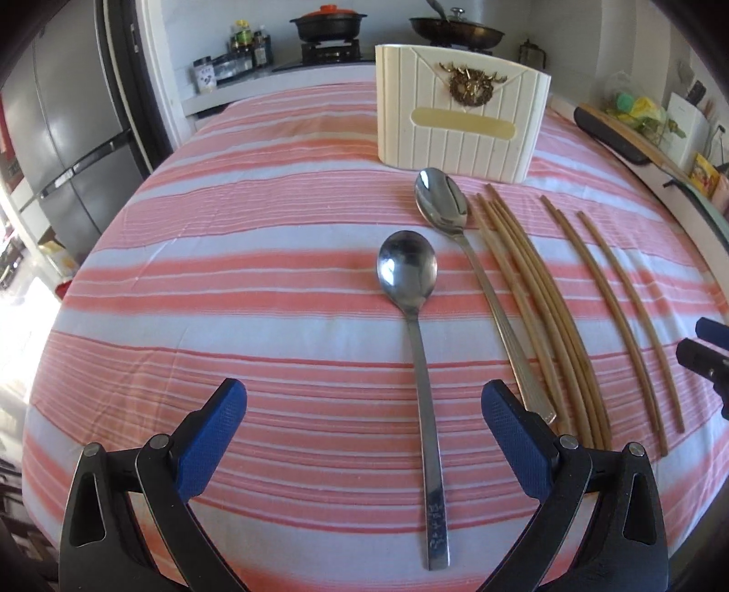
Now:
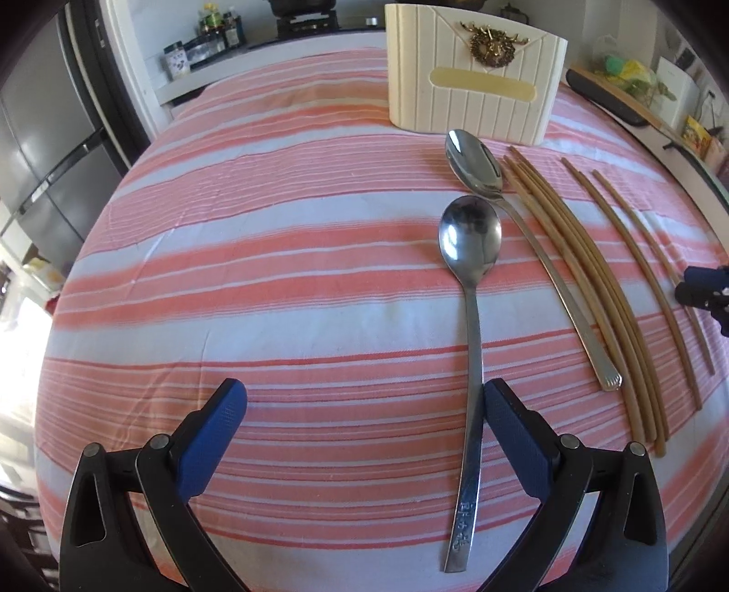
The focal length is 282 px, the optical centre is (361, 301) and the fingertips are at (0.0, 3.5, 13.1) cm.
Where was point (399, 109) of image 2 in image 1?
[385, 146]
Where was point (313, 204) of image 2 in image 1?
[289, 231]
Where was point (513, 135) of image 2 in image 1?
[493, 173]
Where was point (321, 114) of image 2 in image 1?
[318, 147]
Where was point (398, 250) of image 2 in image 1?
[347, 276]
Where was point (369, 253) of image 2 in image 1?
[323, 276]
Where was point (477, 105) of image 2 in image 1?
[457, 143]
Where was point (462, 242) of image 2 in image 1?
[399, 272]
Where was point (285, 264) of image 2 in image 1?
[256, 279]
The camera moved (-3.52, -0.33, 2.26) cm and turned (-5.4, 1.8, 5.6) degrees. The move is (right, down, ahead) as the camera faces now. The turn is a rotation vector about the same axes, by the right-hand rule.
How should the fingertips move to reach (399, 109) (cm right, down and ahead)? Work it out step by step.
Same point in image 1: (385, 146)
Lens distortion: too large to triangulate
Depth ≈ 20.8 cm
Right of the camera ≈ 3.4 cm
Down from the camera ≈ -17.1 cm
Offset = (right, down, depth) - fingertips = (3.4, -17.1, 20.8) - (0.0, 3.5, 13.1) = (3.4, -20.6, 7.7) cm
Would the fingertips close on that exact spot? no
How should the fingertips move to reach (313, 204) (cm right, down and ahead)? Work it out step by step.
Same point in image 1: (289, 231)
Lens distortion: small
With the camera's turn undone = (289, 231) rotated by (5.4, -1.8, -5.6) degrees = (269, 209)
Disparity in x = 269 - 313 = -44 px
Pixels from centre = 269 - 361 = -92 px
Depth = (focal length × move right - pixels from centre × move ahead) / disparity = (282 × (-3.52) - (-92) × 2.26) / (-44) = (-992.64 - (-207.92)) / (-44) = -784.72 / (-44) = 17.8 cm
Right of the camera ≈ -3.2 cm
Down from the camera ≈ -6.4 cm
Offset = (right, down, depth) - fingertips = (-3.2, -6.4, 17.8) - (0.0, 3.5, 13.1) = (-3.2, -9.9, 4.7) cm
Would the fingertips close on that exact spot? no
